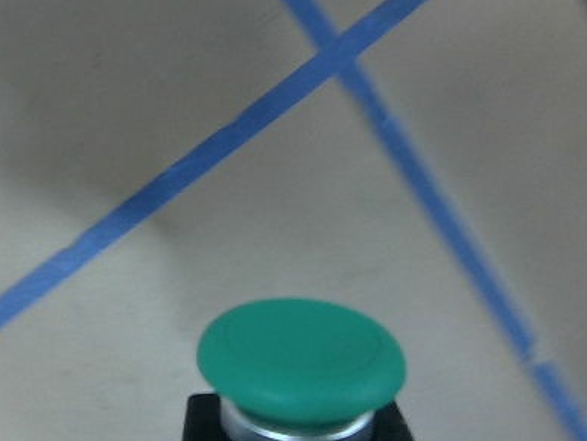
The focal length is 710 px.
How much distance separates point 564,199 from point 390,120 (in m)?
0.081

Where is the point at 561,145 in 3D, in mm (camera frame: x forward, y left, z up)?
(289, -106, 30)

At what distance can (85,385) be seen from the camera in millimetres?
271

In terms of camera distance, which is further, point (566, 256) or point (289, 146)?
point (566, 256)

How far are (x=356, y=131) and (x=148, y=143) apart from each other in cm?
7.9

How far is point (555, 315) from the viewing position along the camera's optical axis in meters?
0.310

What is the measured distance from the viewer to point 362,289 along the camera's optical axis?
288 millimetres

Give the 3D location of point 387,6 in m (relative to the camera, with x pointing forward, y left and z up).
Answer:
(0.263, -0.035, 0.080)

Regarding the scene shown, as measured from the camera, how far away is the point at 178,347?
27.6 centimetres

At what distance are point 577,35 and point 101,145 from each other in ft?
0.613

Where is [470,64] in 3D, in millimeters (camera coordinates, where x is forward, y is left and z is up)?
(274, -68, 60)

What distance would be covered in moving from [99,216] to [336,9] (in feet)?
0.381

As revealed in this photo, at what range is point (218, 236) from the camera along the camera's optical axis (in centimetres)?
26.9

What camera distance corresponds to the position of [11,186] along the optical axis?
246mm

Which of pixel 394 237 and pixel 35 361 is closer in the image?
pixel 35 361

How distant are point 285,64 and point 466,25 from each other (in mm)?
71

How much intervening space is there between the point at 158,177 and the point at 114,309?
0.177ft

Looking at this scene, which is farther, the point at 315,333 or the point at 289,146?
the point at 289,146

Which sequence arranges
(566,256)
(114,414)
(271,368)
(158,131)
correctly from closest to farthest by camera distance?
(271,368), (158,131), (114,414), (566,256)

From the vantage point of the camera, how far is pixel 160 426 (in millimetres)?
283

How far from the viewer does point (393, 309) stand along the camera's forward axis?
29.3 cm

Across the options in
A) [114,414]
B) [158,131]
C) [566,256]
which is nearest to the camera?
[158,131]

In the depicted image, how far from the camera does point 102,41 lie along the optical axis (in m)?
0.242
